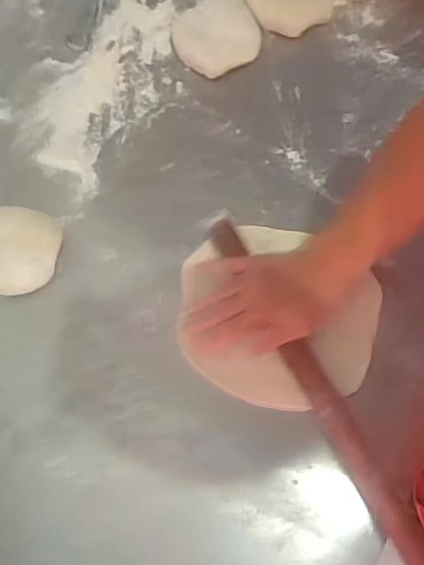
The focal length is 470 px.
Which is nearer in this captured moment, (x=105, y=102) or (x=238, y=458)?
(x=238, y=458)

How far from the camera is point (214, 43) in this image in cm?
61.6

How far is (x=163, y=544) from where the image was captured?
1.416 ft

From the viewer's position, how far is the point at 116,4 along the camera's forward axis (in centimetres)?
67.2

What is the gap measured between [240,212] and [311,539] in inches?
14.03

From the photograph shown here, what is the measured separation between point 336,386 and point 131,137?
37.9 centimetres

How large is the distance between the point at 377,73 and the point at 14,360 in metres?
0.541

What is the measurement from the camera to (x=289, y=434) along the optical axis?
1.489ft

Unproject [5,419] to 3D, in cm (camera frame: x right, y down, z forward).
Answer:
(-21.8, 14.7, 48.9)

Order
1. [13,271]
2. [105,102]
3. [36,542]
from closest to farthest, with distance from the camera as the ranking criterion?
1. [36,542]
2. [13,271]
3. [105,102]

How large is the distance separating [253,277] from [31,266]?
242 millimetres

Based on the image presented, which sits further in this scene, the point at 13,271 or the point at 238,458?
the point at 13,271

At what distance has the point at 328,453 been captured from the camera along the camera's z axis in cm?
44.1

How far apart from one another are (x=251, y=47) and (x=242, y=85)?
1.82 inches

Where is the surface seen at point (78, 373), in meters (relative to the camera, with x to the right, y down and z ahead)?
(-0.142, 0.100, 0.501)

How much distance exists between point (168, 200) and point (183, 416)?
249mm

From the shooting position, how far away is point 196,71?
621 millimetres

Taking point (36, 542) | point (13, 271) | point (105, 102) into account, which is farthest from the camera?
point (105, 102)

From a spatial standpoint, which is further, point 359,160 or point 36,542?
point 359,160

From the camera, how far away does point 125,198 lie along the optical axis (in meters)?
0.568

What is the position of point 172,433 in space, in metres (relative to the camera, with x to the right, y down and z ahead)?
(-0.040, 0.158, 0.468)

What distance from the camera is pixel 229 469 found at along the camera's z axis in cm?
45.0

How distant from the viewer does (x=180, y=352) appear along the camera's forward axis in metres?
0.492
